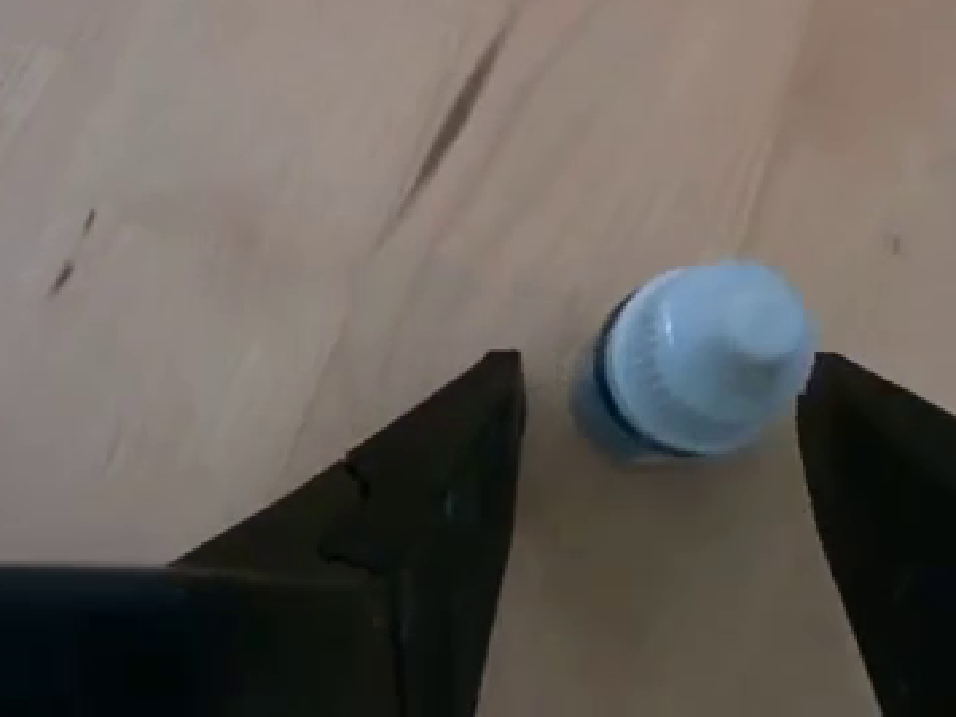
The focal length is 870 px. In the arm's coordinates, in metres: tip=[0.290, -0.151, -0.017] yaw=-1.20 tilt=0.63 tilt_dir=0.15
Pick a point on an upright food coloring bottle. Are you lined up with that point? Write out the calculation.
Upright food coloring bottle: pixel (699, 366)
Where the gripper would land if lowered vertically: (633, 394)
Offset right in the picture ≈ -0.004 m
Offset up in the picture ≈ -0.001 m
Picture right, in the arm's axes = (cos(yaw), sin(yaw)) = (cos(-1.20), sin(-1.20)) = (0.362, -0.932)
Picture up, in the arm's axes = (-sin(yaw), cos(yaw)) = (0.932, 0.362)
Move = offset right × picture right + offset up × picture up = -0.004 × (0.362, -0.932) + (-0.001) × (0.932, 0.362) = (-0.002, 0.003) m
Goal = tip + move = (0.290, -0.151) + (-0.002, 0.003) = (0.288, -0.148) m
Distance to move = √((-0.002)² + 0.003²) = 0.004 m
Lined up (within 0.02 m)? 0.004 < 0.02, so yes
